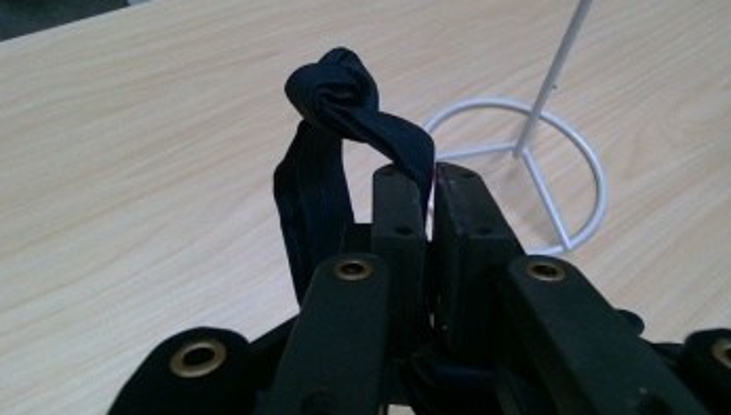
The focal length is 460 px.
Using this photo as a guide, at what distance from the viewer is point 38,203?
29.6 cm

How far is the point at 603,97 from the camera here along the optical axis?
364 millimetres

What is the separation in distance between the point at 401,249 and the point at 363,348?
1.14 inches

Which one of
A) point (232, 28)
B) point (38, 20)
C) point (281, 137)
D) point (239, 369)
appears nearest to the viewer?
point (239, 369)

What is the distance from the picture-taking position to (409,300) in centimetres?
8.8

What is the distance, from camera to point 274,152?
1.061ft

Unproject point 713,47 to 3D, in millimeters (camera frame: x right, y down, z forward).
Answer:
(328, -151, 407)

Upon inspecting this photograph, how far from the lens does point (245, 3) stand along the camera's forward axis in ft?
1.358

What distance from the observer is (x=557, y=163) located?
326 mm

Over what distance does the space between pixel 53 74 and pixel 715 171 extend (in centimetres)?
50.5

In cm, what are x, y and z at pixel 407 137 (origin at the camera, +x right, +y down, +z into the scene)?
(1.1, -1.8, 12.1)

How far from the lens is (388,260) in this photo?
0.285 ft

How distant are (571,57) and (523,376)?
387 mm

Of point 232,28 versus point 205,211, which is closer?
point 205,211

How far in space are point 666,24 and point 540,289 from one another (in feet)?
1.577

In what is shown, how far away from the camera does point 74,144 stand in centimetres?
32.1

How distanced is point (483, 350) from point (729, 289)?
28.7 cm

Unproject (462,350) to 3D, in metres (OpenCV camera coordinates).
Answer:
(0.019, 0.027, 0.087)

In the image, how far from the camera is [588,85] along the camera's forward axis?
0.372m

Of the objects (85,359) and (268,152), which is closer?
(85,359)

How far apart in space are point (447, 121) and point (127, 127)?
231 mm

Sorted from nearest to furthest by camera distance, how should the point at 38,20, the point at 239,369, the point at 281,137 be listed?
the point at 239,369
the point at 281,137
the point at 38,20
